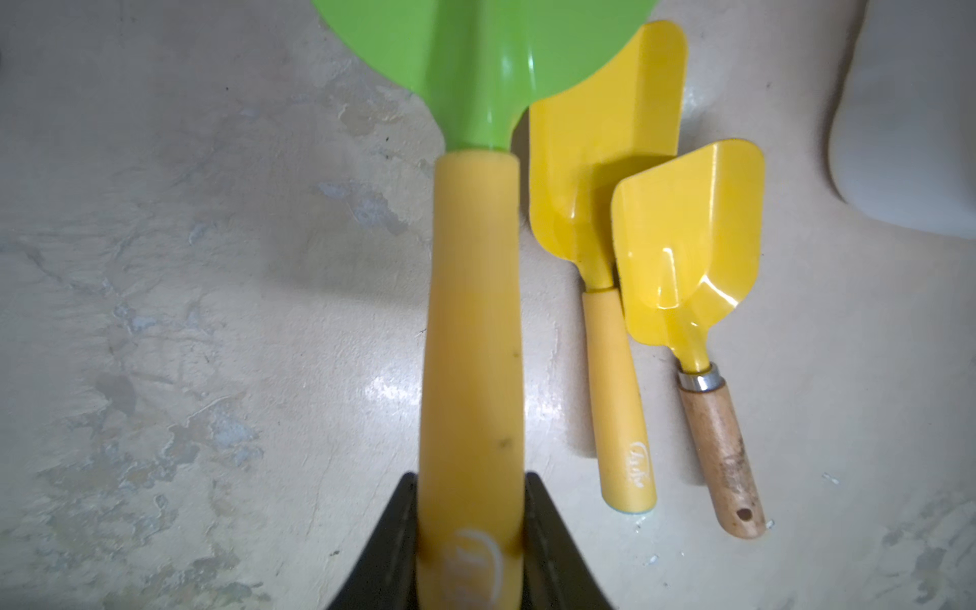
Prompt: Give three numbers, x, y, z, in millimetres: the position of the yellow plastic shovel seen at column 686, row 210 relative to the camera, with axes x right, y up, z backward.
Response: (95, 35, -150)

